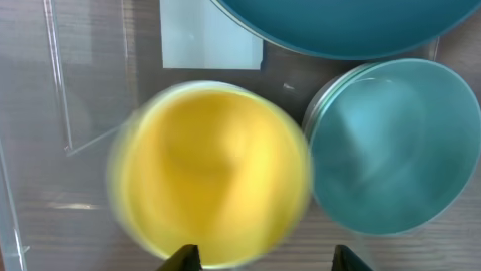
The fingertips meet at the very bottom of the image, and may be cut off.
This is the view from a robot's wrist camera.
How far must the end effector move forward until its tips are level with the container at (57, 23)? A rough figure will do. I'd say 6 inches.
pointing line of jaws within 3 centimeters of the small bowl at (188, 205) No
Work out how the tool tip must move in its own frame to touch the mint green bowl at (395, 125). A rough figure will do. Move 4 inches to the right, 1 inch down and 7 inches forward.
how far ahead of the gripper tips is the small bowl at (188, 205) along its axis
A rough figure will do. 2 inches from the fingertips.
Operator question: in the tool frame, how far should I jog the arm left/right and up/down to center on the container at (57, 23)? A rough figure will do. Aligning the claw with the container at (57, 23) in the gripper frame takes 6 inches to the left and 2 inches up.
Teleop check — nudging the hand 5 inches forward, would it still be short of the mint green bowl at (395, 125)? Yes
